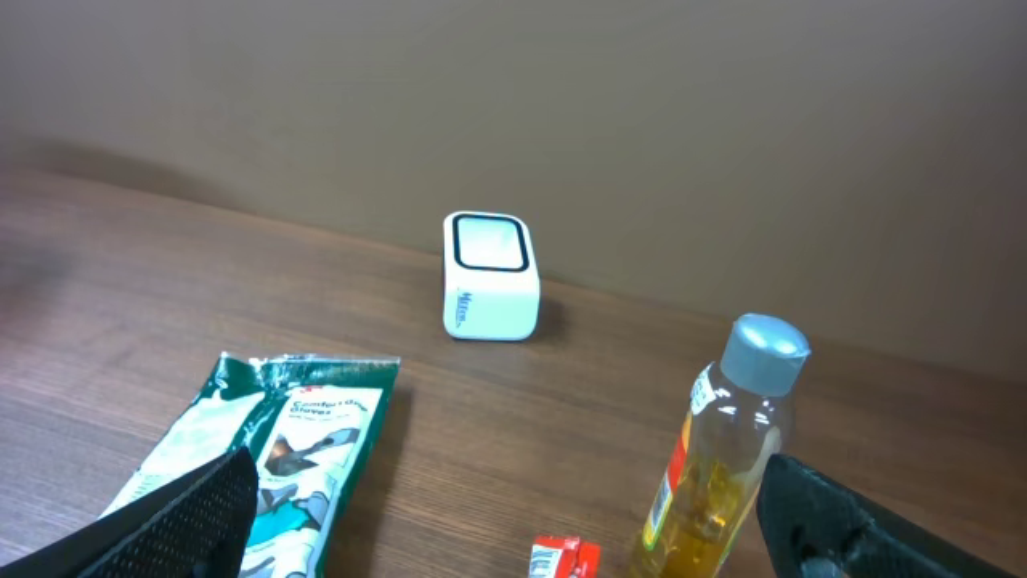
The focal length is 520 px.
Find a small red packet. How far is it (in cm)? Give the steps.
Position in the image: (565, 556)
Endpoints: (531, 557), (599, 557)
Apparent size = 599 - 531 = 68 px
Physical size ≈ 3.3 cm
Distance = focal length · physical size / apparent size = 520 · 3.3 / 68 = 25.2 cm
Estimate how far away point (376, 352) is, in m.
0.453
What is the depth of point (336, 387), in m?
0.362
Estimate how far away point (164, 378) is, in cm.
38.4
